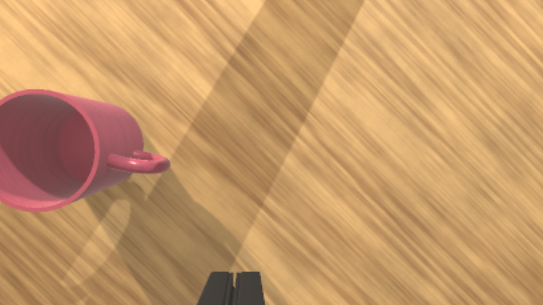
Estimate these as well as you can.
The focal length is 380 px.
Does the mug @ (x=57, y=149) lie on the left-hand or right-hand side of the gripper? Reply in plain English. With the gripper as reference, the mug @ (x=57, y=149) sits to the left.
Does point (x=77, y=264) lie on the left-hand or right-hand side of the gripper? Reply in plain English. With the gripper as reference, point (x=77, y=264) sits to the left.
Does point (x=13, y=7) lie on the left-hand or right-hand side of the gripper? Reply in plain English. With the gripper as reference, point (x=13, y=7) sits to the left.
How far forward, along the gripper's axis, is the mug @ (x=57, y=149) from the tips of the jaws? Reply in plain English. Looking down the gripper's axis, the fingertips are behind the mug @ (x=57, y=149) by 21.4 cm.
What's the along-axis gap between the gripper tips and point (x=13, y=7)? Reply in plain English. Measured along the approach axis, the fingertips are short of point (x=13, y=7) by 23.1 cm.
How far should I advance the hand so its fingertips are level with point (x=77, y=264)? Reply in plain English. In the gripper's forward direction, the gap from the tips to point (x=77, y=264) measures 20.9 cm.
